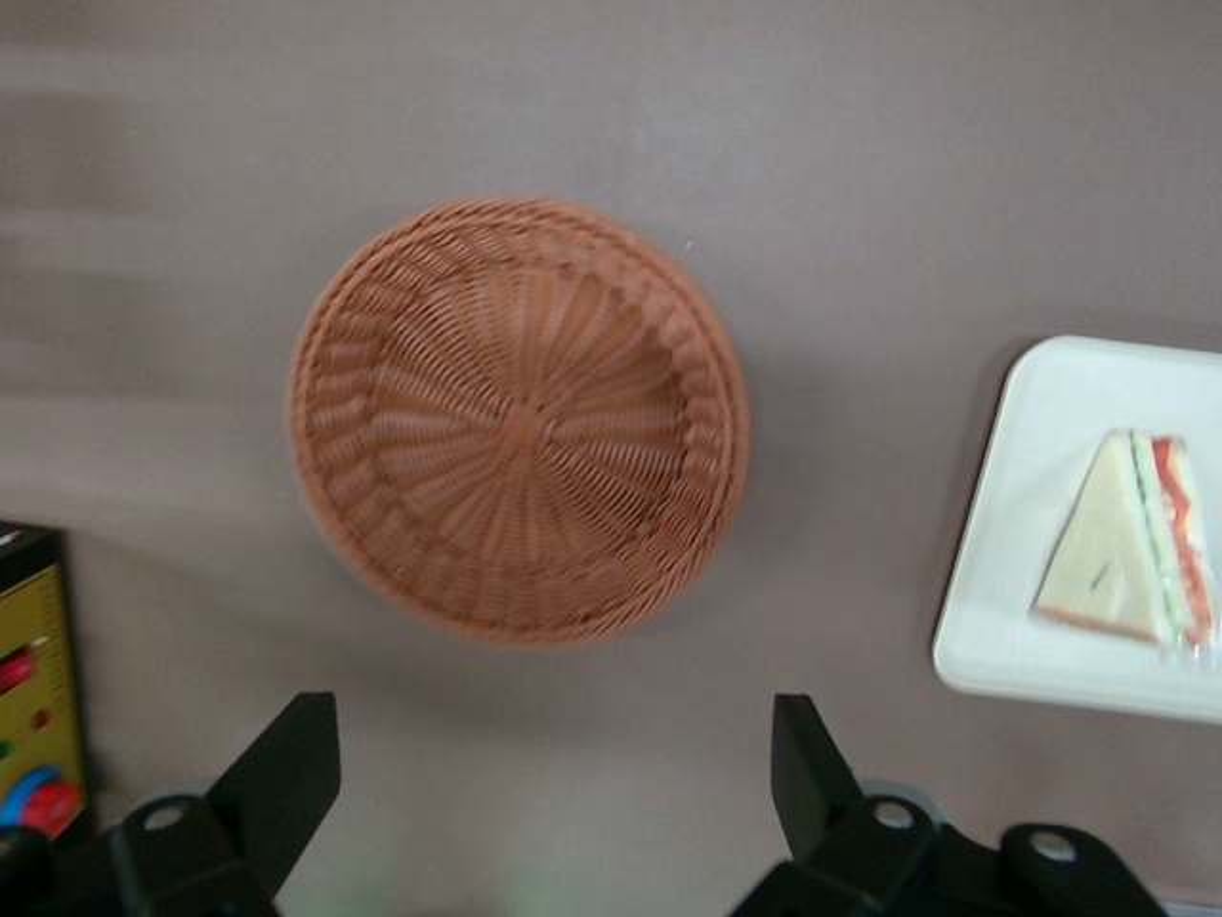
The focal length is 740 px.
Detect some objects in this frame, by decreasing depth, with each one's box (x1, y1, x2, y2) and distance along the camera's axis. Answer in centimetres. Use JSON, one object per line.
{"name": "yellow black box", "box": [0, 522, 92, 841], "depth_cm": 56.7}
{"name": "sandwich wedge", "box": [1035, 430, 1216, 650], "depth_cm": 52.3}
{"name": "brown wicker basket", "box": [290, 199, 748, 644], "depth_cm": 51.0}
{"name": "white rectangular plate", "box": [934, 336, 1222, 722], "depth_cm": 49.2}

